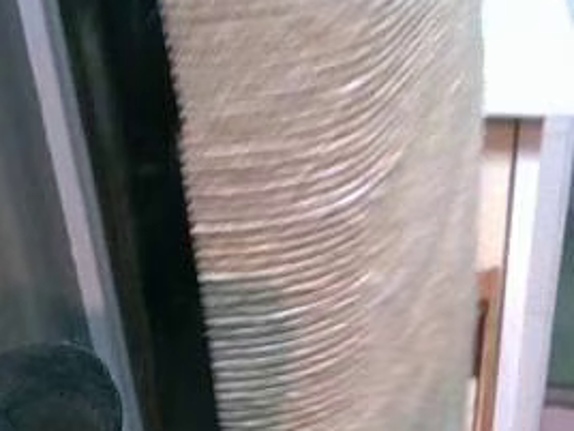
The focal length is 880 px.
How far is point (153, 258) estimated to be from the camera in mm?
105

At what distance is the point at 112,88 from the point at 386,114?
3.1 cm

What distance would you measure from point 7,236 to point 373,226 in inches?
1.84

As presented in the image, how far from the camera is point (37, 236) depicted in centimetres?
11.1

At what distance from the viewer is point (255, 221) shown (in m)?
0.10

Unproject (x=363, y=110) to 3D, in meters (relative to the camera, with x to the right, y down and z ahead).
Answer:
(0.009, -0.011, 0.099)

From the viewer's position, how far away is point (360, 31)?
3.75 inches

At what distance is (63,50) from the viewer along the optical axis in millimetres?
97

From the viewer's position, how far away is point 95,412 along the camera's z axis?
0.307 feet

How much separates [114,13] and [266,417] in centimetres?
5.4

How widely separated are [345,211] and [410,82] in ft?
0.06

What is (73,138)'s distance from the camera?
0.334 ft

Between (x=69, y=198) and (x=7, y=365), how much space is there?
25mm

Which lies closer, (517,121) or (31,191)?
(31,191)

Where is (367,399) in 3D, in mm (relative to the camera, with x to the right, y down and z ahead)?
(11, 26, 118)

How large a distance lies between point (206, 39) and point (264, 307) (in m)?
0.03

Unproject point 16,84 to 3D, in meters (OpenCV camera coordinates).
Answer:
(-0.031, -0.015, 0.102)

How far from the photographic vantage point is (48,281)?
0.11 meters

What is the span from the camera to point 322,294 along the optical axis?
0.11 meters
